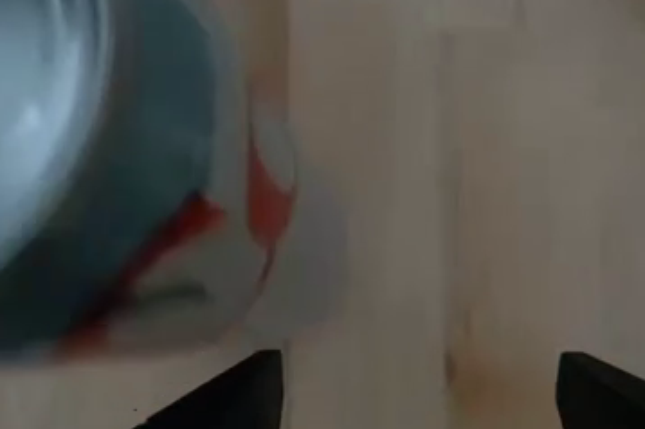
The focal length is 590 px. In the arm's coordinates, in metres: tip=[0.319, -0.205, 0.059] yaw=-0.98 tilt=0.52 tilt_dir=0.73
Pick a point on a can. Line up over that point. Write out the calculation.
Can: at (9, 130)
Where the gripper would land: (424, 380)
Gap right in the image ≈ -0.043 m
Gap up in the image ≈ 0.026 m
Image right, in the arm's axes = (cos(yaw), sin(yaw)) = (cos(-0.98), sin(-0.98)) = (0.557, -0.830)
Image up, in the arm's axes = (-sin(yaw), cos(yaw)) = (0.830, 0.557)
Move = gap right * image right + gap up * image up = -0.043 * (0.557, -0.830) + 0.026 * (0.830, 0.557) = (-0.002, 0.050) m
Goal = tip + move = (0.319, -0.205) + (-0.002, 0.050) = (0.317, -0.155) m
Length of the move = sqrt((-0.002)^2 + 0.050^2) = 0.050 m
Lined up to begin with (within 0.02 m)? 0.050 >= 0.02, so no
